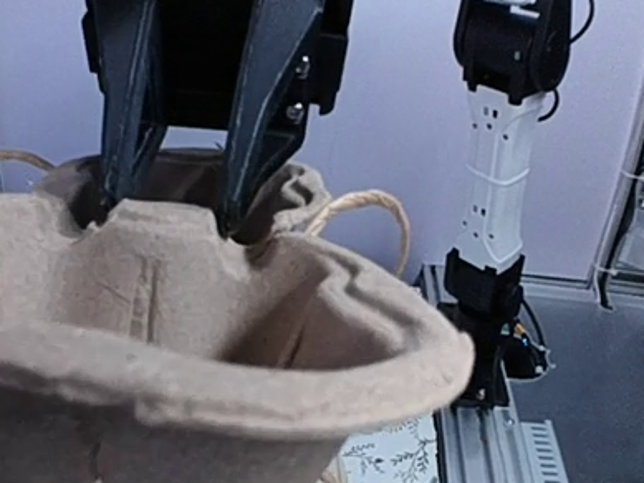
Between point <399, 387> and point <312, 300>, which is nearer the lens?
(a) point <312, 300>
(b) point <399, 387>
(b) point <399, 387>
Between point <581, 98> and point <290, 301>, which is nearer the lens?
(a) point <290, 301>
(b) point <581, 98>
(a) point <290, 301>
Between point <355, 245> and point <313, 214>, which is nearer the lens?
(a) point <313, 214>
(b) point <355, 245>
(a) point <313, 214>
